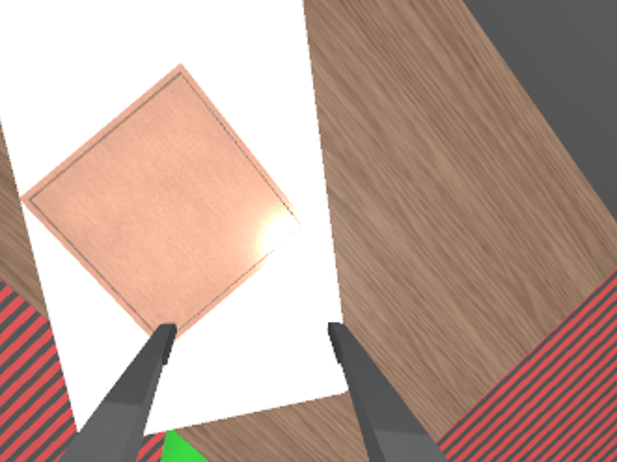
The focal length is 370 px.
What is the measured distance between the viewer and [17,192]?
39.0cm

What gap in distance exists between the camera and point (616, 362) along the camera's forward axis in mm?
1637

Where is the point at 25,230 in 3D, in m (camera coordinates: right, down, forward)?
(-0.334, 0.000, 0.392)

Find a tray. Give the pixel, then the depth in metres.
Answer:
(166, 207), 0.433 metres

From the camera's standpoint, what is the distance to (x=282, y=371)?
0.479 metres

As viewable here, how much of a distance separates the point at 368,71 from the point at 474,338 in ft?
1.277

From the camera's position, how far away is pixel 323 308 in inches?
19.43

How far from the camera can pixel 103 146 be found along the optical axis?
41.3cm

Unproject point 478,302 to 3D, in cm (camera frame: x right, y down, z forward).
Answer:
(23.0, 10.7, 55.6)

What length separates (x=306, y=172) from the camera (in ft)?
1.587

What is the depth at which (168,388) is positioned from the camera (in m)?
0.438

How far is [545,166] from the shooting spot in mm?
576
